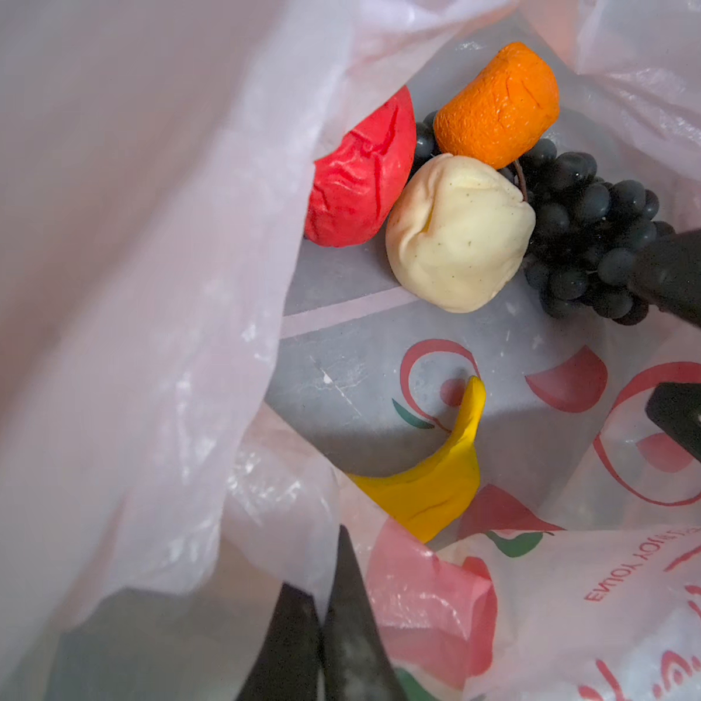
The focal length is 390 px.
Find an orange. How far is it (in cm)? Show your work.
Position in the image: (505, 110)
Edge pixels: (470, 83), (532, 146)
Size in pixels = √((532 - 470)² + (146 - 83)²) = 88 px
True size ≈ 4.0 cm
Distance = focal length × true size / size in pixels = 390 × 4.0 / 88 = 17.7 cm
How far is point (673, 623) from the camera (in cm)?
11.2
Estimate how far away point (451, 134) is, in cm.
18.8
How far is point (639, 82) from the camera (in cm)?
18.4
